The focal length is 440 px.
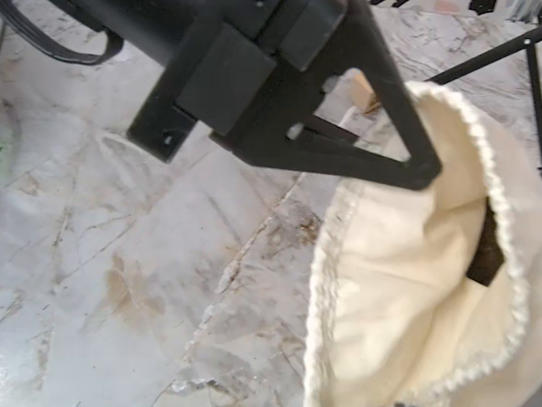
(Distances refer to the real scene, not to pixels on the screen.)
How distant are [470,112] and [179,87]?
10.2cm

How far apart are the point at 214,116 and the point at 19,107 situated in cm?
36.3

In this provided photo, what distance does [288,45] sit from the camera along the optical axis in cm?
11.8

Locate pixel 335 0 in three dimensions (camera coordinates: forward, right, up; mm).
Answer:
(113, 18, 50)

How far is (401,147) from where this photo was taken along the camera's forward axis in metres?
0.177

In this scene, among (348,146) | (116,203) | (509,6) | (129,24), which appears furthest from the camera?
(509,6)

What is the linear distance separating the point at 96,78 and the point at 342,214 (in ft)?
1.163

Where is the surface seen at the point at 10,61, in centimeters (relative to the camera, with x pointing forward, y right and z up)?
(46.3, -22.0, 12.0)

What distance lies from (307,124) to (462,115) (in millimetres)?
61

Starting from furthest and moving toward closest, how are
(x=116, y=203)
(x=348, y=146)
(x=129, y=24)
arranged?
(x=116, y=203) > (x=348, y=146) > (x=129, y=24)

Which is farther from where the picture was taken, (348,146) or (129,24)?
(348,146)

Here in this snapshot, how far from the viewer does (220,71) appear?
4.81 inches

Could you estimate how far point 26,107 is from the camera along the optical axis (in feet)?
1.435

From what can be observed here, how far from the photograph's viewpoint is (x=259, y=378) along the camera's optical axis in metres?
0.327

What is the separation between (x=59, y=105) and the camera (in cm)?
44.2

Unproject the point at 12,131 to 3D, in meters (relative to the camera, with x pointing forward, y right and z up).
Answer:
(0.423, -0.198, 0.056)

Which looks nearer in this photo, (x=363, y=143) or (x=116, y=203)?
(x=363, y=143)

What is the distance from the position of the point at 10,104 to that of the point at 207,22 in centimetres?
37.6

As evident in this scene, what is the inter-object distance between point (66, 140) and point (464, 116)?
357 millimetres

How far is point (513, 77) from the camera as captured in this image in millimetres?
546

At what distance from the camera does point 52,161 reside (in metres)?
0.410

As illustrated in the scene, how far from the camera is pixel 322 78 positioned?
0.484 ft
